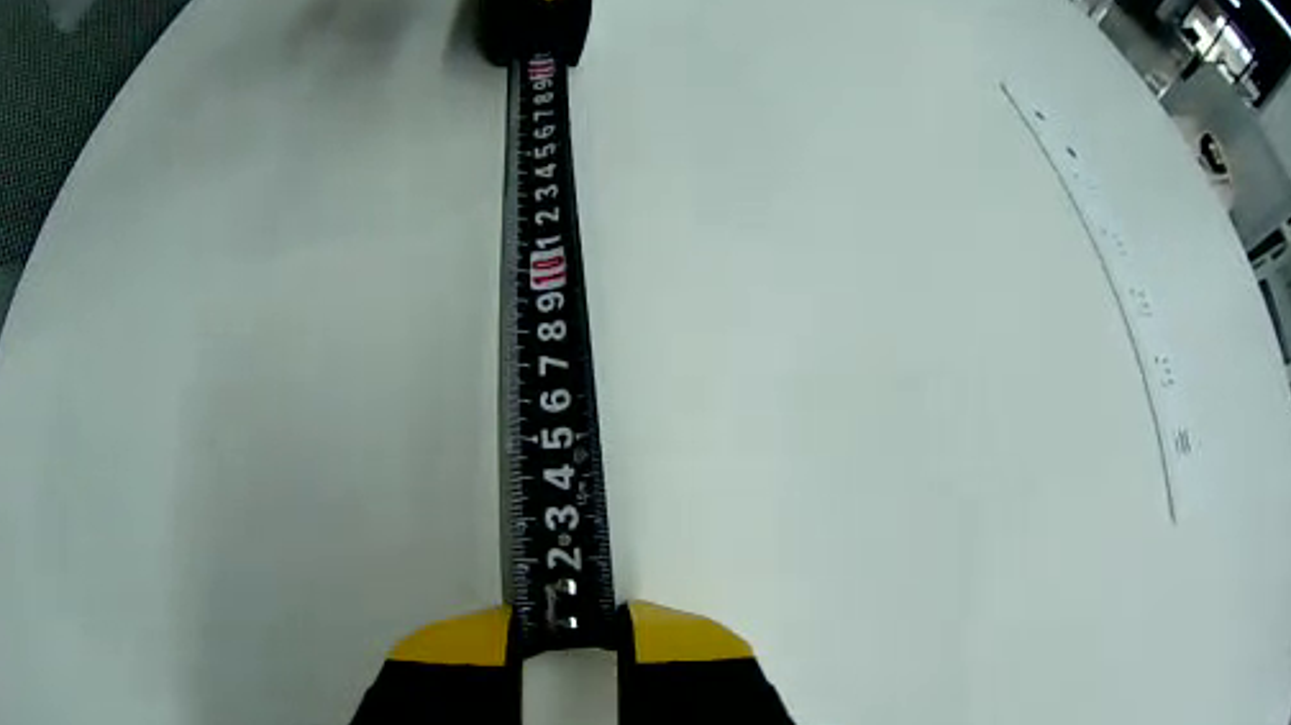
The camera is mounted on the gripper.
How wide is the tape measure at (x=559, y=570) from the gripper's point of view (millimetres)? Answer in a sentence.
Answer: Width-wise, the tape measure at (x=559, y=570) comes in at 23 mm.
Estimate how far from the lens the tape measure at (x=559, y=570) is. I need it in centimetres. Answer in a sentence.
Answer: The tape measure at (x=559, y=570) lies at roughly 11.6 cm from the camera.
